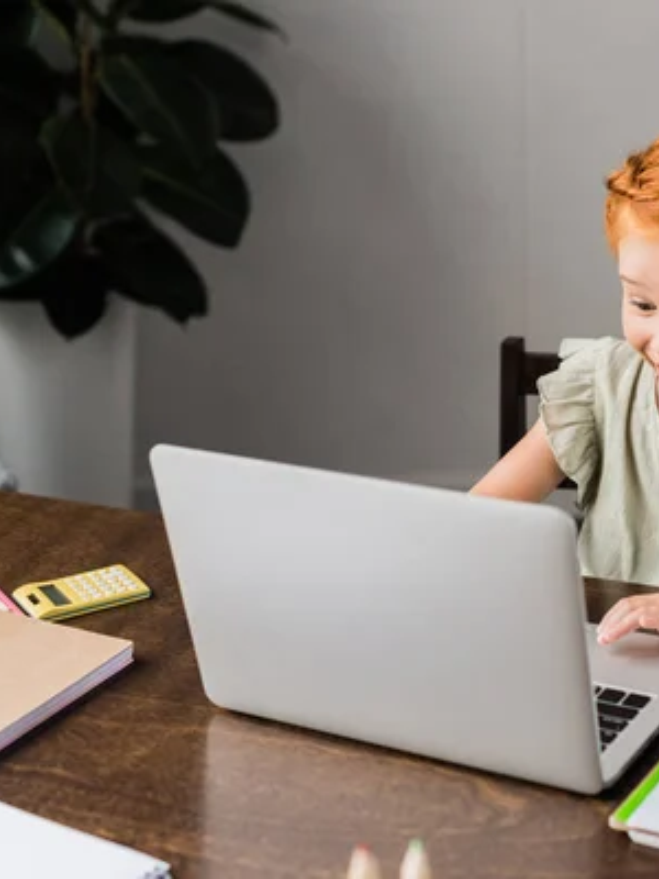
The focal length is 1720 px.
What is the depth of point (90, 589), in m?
1.471
